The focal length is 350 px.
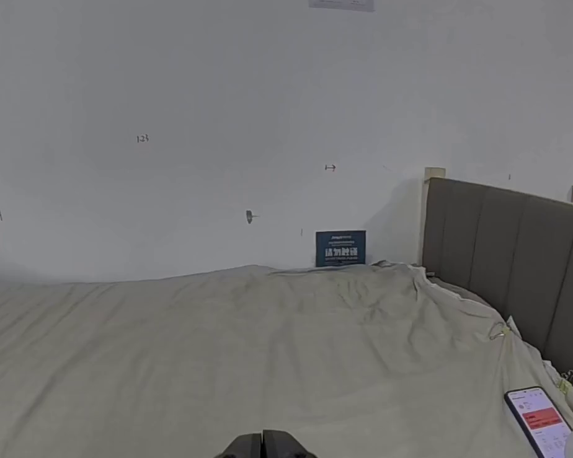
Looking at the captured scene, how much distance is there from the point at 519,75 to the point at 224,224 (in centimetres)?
129.9

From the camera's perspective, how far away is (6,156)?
3.369ft

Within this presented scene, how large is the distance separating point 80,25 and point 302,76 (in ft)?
2.61

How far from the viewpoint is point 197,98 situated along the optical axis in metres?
1.08

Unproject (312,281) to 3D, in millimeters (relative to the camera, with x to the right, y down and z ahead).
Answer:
(77, 152, 1028)

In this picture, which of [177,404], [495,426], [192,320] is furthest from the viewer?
[192,320]

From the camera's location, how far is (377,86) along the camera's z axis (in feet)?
3.68

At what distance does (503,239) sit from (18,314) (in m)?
1.27

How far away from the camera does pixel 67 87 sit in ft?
3.33

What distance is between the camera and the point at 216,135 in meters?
1.11

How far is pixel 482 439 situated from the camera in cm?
37.7

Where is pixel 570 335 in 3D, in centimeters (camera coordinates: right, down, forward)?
(49.5, 16.0, 46.1)

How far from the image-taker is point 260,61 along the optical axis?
107.3 centimetres

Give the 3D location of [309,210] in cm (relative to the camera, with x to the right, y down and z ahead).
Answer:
(7.8, -6.3, 118.2)

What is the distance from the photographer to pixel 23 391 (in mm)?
464

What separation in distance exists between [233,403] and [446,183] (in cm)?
85.4

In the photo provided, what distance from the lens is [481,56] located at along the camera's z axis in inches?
44.32

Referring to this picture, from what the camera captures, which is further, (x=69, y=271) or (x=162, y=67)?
(x=69, y=271)

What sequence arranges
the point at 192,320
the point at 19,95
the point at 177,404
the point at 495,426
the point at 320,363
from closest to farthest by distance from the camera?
1. the point at 495,426
2. the point at 177,404
3. the point at 320,363
4. the point at 192,320
5. the point at 19,95

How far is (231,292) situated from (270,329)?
249 mm

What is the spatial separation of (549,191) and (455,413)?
1285 millimetres

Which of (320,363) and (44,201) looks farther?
(44,201)

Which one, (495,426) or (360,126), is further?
(360,126)
